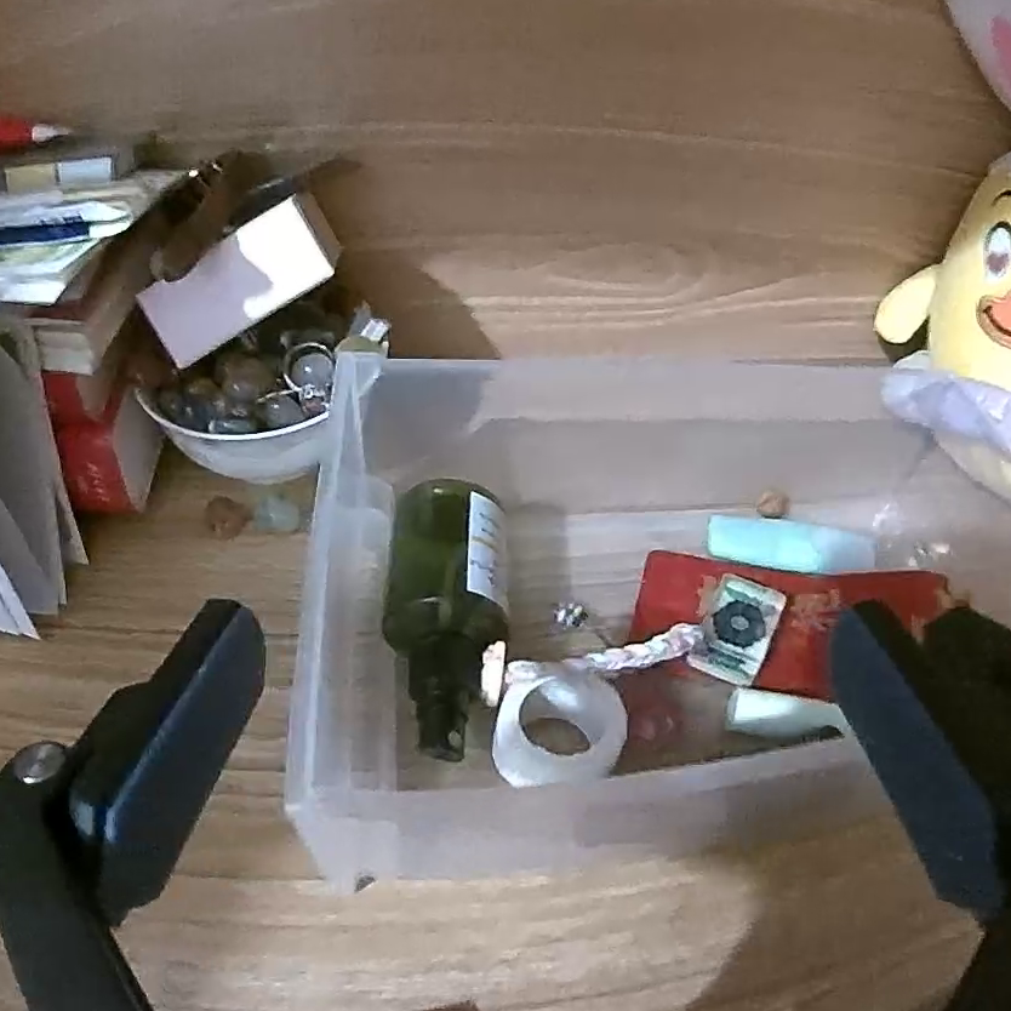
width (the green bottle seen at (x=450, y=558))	38 mm
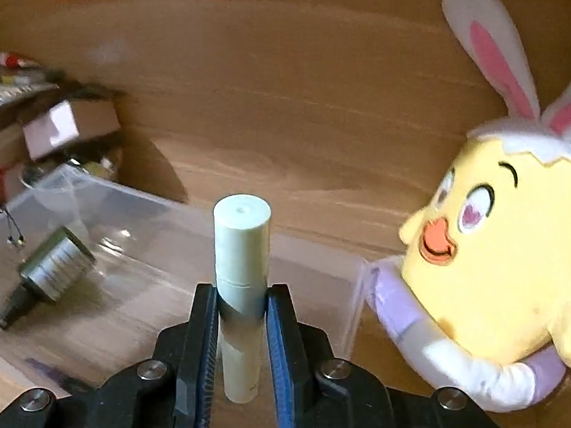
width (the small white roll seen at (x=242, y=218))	13 mm
